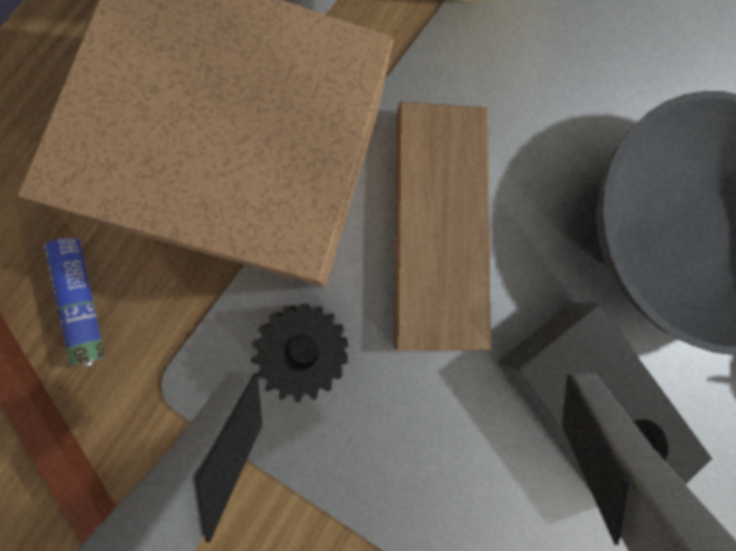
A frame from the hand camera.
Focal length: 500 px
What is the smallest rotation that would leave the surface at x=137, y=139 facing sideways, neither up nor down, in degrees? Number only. 90
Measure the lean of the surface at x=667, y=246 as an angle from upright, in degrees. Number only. 90
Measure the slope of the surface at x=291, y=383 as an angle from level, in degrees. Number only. 0
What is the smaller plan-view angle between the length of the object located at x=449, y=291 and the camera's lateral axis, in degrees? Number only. 89
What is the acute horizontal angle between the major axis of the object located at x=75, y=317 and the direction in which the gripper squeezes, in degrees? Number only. 74
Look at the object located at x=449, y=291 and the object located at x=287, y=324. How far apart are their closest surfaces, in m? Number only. 0.017
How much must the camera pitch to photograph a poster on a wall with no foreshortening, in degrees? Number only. 86
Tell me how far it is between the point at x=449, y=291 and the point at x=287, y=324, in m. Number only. 0.060
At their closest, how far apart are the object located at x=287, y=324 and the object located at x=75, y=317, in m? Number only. 0.053
